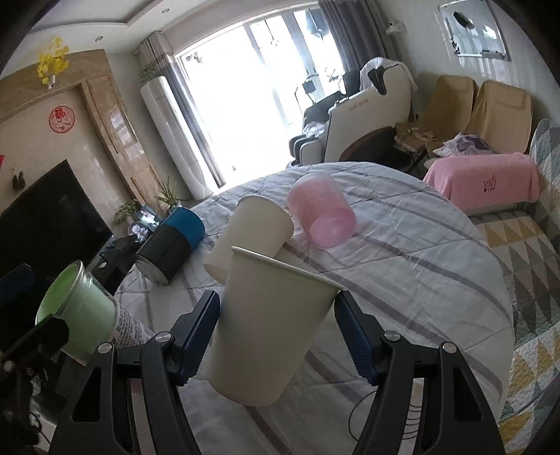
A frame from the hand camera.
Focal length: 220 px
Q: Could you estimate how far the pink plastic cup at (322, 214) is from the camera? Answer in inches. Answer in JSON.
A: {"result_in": 7.8}
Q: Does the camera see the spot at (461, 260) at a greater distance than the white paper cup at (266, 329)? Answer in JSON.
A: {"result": true}
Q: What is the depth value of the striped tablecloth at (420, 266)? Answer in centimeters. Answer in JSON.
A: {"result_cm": 16.1}
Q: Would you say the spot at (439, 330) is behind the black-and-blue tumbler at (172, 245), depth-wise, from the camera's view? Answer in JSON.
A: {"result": false}
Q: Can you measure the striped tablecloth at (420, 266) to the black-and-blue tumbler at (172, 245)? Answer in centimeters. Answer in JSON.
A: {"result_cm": 29.1}
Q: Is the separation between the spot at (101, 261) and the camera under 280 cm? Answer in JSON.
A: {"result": true}
